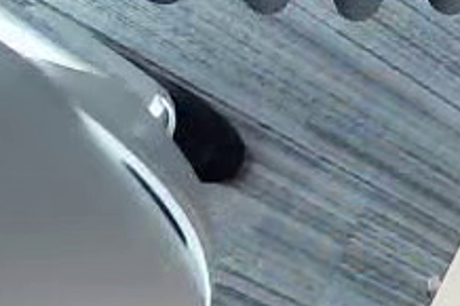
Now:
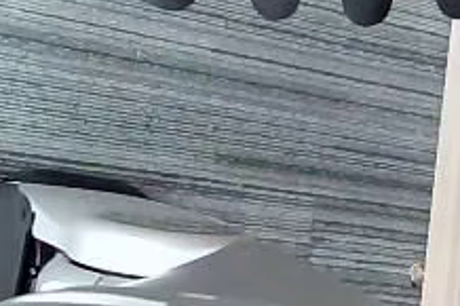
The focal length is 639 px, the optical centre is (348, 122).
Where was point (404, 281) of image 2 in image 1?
[420, 287]
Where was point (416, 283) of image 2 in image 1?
[430, 293]
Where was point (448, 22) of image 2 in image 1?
out of view
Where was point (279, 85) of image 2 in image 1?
[380, 82]
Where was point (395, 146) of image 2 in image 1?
[456, 170]
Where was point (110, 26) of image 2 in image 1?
out of view
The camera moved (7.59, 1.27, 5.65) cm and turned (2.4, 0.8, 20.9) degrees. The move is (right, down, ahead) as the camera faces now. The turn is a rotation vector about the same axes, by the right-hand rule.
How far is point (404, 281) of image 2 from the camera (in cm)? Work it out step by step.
In image 1: (420, 287)
Lens distortion: small
Without the rotation = (420, 287) rotated by (-2.4, -0.8, -20.9) degrees = (471, 279)
Parallax in x = 471 − 404 = 67 px
Pixels from centre = 471 − 348 = 123 px
Depth = (focal length × move right − pixels from centre × move ahead) / parallax = (639 × 7.59 − 123 × 5.65) / 67 = (4850.01 − 694.95) / 67 = 4155.06 / 67 = 62.0 cm
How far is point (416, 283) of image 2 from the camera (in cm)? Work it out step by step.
In image 1: (430, 293)
Lens distortion: small
Without the rotation = (430, 293) rotated by (-2.4, -0.8, -20.9) degrees = (483, 282)
Parallax in x = 483 − 416 = 67 px
Pixels from centre = 483 − 348 = 135 px
Depth = (focal length × move right − pixels from centre × move ahead) / parallax = (639 × 7.59 − 135 × 5.65) / 67 = (4850.01 − 762.75) / 67 = 4087.26 / 67 = 61.0 cm
